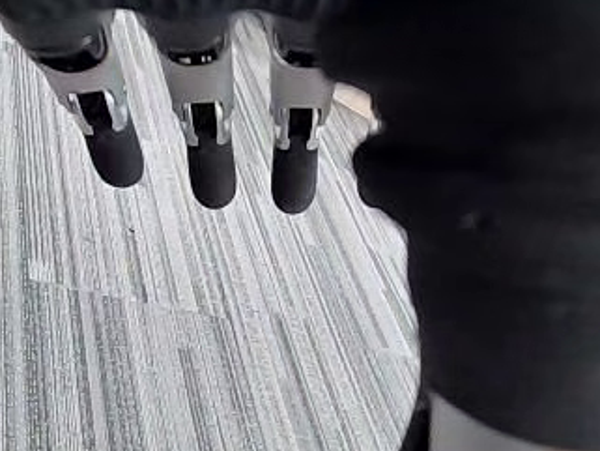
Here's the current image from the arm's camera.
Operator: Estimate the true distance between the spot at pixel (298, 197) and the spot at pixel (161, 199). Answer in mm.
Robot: 850 mm
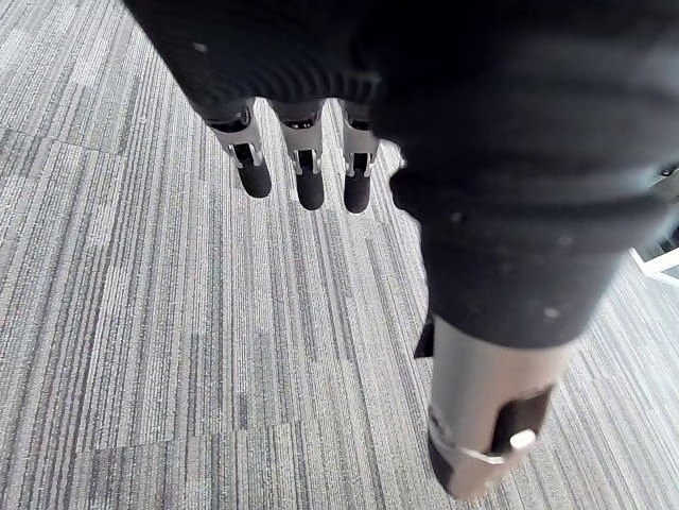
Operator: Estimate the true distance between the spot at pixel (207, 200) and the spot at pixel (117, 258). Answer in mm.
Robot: 198 mm
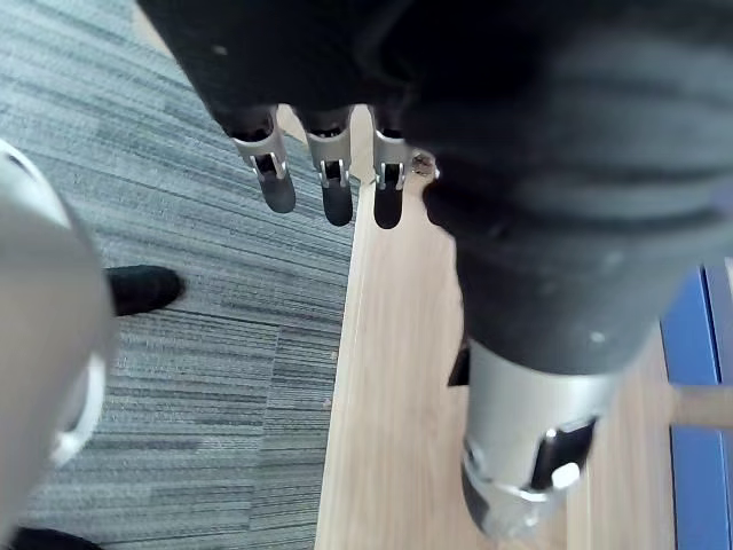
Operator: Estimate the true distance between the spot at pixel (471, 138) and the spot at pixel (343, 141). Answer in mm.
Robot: 122 mm
